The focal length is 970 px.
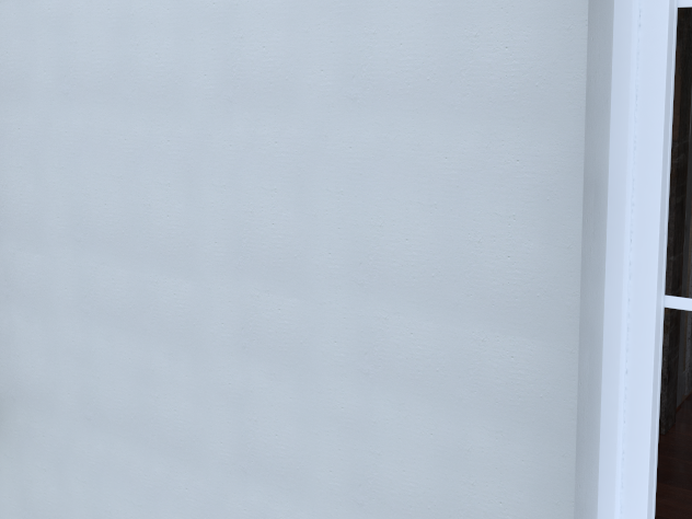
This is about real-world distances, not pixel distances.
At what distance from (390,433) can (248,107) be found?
88 cm

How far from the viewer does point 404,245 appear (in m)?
2.26

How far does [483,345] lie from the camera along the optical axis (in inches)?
86.4

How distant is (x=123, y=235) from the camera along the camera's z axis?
110 inches

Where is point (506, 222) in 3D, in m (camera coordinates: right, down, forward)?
(0.34, -0.08, 2.10)

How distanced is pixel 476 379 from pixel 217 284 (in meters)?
0.78

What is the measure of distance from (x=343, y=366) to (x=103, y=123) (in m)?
1.01

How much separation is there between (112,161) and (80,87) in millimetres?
242

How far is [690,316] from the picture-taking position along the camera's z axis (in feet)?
16.7

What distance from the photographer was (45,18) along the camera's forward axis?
9.19ft

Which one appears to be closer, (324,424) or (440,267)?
(440,267)

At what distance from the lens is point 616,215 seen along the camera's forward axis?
5.99ft

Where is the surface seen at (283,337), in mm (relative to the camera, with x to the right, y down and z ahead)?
(-164, 203, 2522)

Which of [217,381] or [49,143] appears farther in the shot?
[49,143]

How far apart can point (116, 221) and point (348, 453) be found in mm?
958

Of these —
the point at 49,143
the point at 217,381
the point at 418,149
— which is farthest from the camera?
the point at 49,143

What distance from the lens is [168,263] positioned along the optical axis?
2.71m

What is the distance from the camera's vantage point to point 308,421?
8.30 feet

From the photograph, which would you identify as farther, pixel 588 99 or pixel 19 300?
pixel 19 300

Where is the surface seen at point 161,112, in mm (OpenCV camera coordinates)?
(-503, -402, 2611)

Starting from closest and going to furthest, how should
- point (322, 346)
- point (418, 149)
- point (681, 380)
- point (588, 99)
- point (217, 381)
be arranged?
point (588, 99)
point (418, 149)
point (322, 346)
point (217, 381)
point (681, 380)

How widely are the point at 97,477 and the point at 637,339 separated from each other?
6.17ft

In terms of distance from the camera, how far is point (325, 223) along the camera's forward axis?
2.37m
